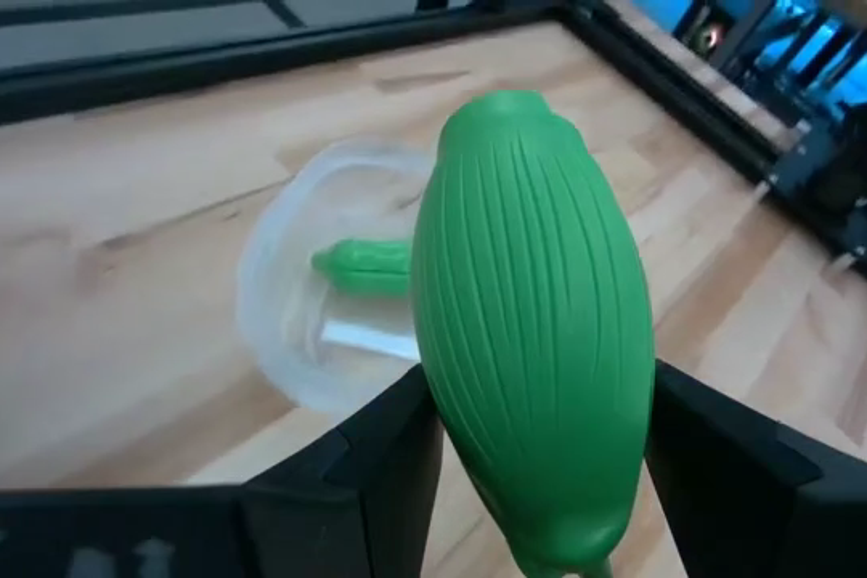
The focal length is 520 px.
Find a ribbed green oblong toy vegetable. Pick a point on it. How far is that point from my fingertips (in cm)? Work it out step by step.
Where the fingertips would meet: pixel (538, 385), depth: about 11.0 cm
Ribbed green oblong toy vegetable: pixel (533, 315), depth: about 7.6 cm
Forward = object depth - fingertip depth = 7.6 - 11.0 = -3.4 cm
Right of the fingertips: about -0.4 cm
Down from the fingertips: about -1.6 cm
Total distance = sqrt(forward^2 + right^2 + down^2) = sqrt((-3.4)^2 + (-0.4)^2 + (-1.6)^2) = 3.8 cm
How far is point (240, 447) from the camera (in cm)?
23.3
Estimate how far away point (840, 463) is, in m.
0.06
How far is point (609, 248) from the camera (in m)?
0.08
